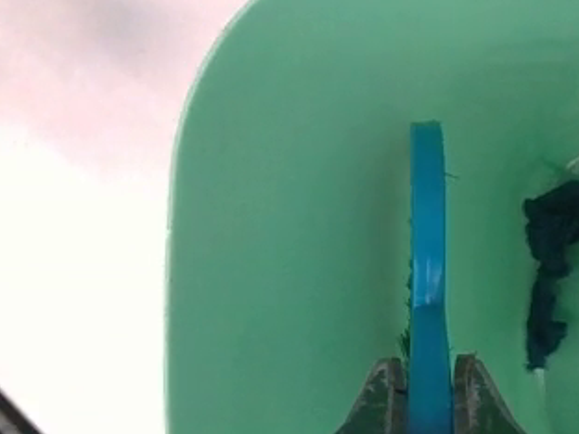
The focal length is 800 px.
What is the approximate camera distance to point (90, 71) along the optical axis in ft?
1.759

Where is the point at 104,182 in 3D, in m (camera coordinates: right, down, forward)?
(-0.112, -0.021, 0.530)

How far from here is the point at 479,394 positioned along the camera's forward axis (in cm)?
11.1

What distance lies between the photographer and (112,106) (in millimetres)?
527

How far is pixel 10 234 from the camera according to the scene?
571 millimetres

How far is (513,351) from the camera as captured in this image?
383 millimetres

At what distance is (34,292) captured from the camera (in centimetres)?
56.2

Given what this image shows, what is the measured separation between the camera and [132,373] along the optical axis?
1.710ft

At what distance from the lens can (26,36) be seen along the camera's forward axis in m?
0.561
